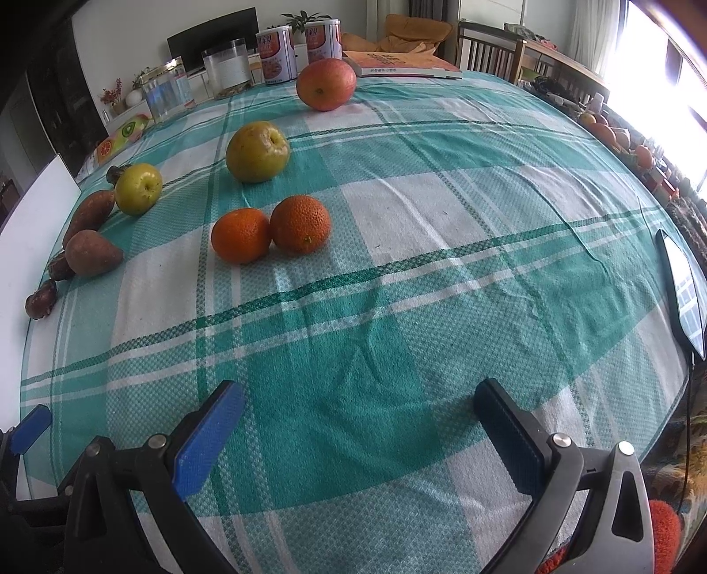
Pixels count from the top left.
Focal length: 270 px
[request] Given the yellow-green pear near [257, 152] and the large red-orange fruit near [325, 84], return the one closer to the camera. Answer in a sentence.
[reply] From the camera's viewpoint, the closer of the yellow-green pear near [257, 152] and the large red-orange fruit near [325, 84] is the yellow-green pear.
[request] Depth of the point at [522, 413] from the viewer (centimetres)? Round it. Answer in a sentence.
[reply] The point at [522, 413] sits 8 cm from the camera.
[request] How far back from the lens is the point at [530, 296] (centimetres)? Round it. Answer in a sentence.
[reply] The camera's distance to the point at [530, 296] comes out to 13 cm.
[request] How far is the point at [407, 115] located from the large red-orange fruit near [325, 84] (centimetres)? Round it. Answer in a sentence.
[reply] A string stretched from the point at [407, 115] to the large red-orange fruit near [325, 84] would measure 10 cm.
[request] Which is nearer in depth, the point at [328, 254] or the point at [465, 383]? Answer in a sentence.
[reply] Of the point at [465, 383] and the point at [328, 254], the one nearer the lens is the point at [465, 383].
